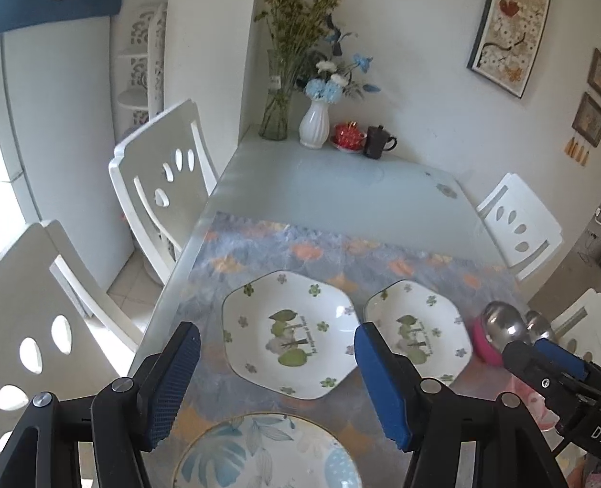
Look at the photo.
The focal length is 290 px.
Pixel <388, 107> and pixel <262, 368>: which is further from the camera? pixel <388, 107>
Guess how far pixel <398, 72> is from the lens. Roughly is fine. ~0.81 m
Quick one: pixel <33, 328> nearer the lens than pixel <150, 408>? no
Looking at this photo, would you say pixel <292, 111> is nearer to the camera than pixel <328, 243>? no
Measure the straight-line distance from pixel <388, 107> to pixel <262, 368>. Roughly is fine. ~0.91 m
